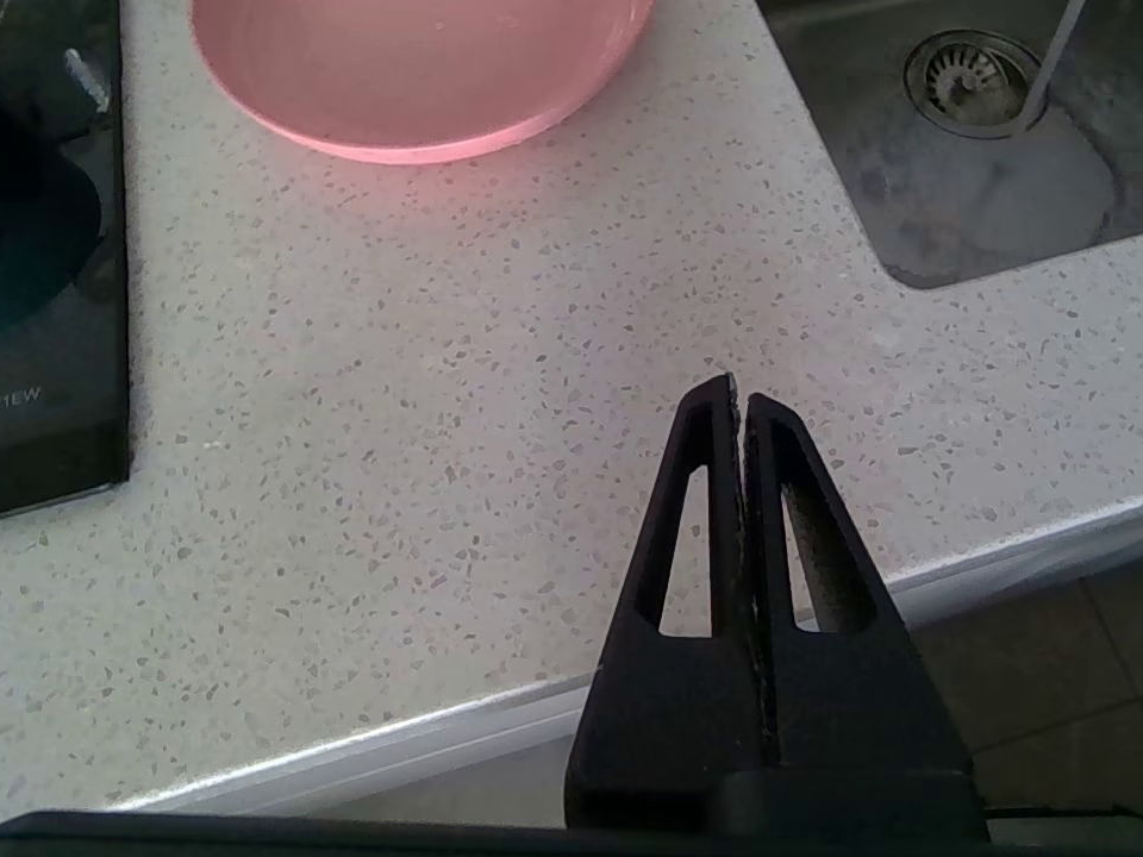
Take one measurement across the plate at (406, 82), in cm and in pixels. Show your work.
Physical size ≈ 15.1 cm
Opposite edges: (214, 82), (606, 82)
Size in pixels = 606 - 214 = 392 px
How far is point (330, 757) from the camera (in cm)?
24.5
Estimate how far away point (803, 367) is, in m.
0.286
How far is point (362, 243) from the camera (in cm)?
30.6
